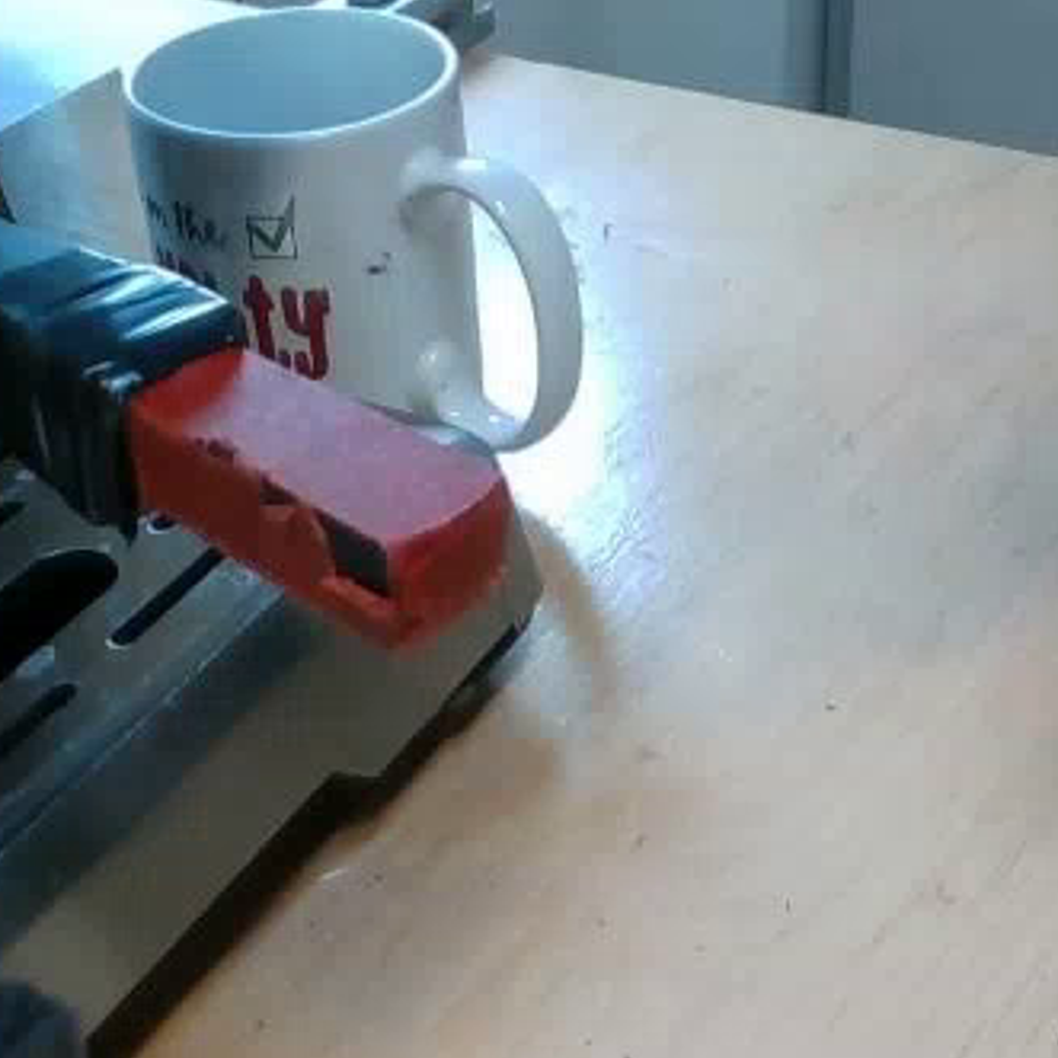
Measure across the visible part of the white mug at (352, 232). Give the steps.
Actual span ~ 12.2 cm
Edge pixels: (224, 19), (473, 432)
Span in pixels = sqrt((473 - 224)**2 + (432 - 19)**2) = 482 px
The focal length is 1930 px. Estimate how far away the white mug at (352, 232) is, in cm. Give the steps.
Distance = focal length * actual span / span in pixels = 1930 * 12.2 / 482 = 48.9 cm
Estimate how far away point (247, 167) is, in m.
0.442
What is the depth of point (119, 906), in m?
0.329
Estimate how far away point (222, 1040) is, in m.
0.355
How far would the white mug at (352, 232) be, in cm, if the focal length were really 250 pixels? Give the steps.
Distance = focal length * actual span / span in pixels = 250 * 12.2 / 482 = 6.3 cm
